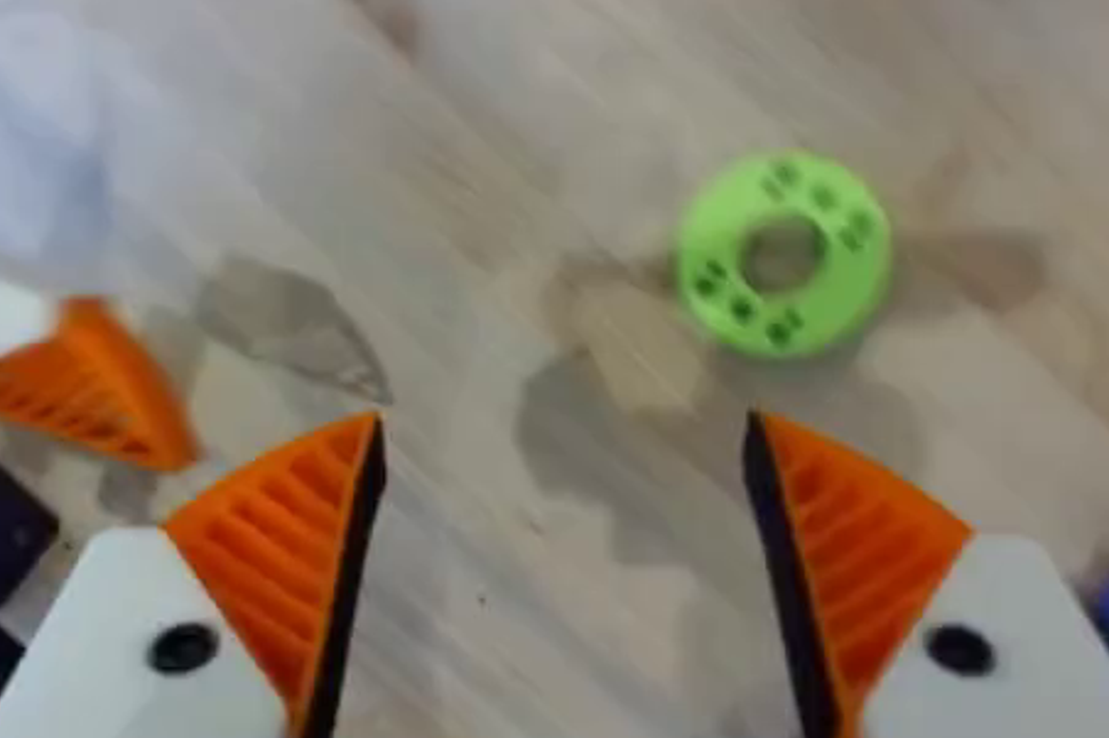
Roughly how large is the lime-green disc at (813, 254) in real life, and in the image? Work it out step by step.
True size ~ 8.6 cm
Edge pixels: (680, 254), (889, 254)
Size in pixels = 889 - 680 = 209 px
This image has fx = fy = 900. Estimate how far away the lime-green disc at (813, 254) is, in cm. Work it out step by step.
Depth = focal length * true size / size in pixels = 900 * 8.6 / 209 = 37.0 cm
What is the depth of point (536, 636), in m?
0.440
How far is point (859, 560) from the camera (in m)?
0.178
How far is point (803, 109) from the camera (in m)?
0.389
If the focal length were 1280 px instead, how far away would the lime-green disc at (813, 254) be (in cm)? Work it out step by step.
Depth = focal length * true size / size in pixels = 1280 * 8.6 / 209 = 52.7 cm
